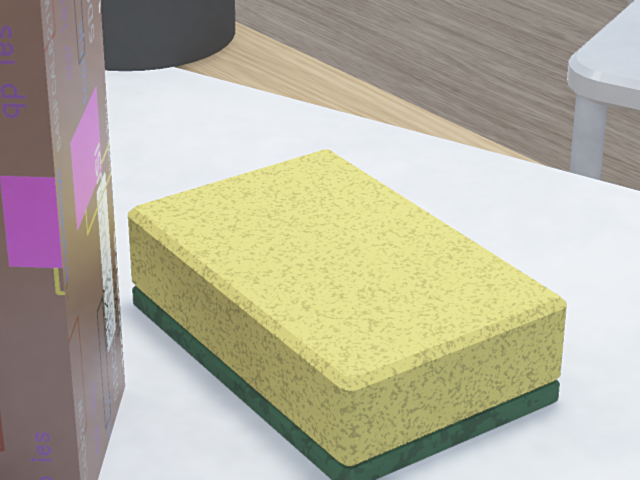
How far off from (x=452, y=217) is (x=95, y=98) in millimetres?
162

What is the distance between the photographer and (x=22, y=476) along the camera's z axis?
0.360 metres

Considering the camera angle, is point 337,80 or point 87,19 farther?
point 337,80

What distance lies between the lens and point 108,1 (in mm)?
578

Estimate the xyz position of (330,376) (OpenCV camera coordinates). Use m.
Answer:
(0.002, 0.031, 0.369)

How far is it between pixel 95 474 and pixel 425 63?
7.406 feet

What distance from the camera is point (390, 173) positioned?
521 millimetres

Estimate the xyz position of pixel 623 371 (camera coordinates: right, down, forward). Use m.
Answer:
(0.078, 0.034, 0.423)

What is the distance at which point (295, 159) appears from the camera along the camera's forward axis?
461 mm

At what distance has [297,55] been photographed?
0.608 m

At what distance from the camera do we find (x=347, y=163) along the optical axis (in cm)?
45.9

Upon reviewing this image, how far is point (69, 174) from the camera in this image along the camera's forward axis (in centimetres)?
33.7

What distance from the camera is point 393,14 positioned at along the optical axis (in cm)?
278.3

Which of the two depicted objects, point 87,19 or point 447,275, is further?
point 447,275

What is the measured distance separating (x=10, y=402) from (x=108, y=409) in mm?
44

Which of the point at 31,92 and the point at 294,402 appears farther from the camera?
the point at 294,402

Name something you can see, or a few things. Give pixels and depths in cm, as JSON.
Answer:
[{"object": "sponge", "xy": [346, 313], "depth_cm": 38.9}]

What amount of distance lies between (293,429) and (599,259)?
126 millimetres
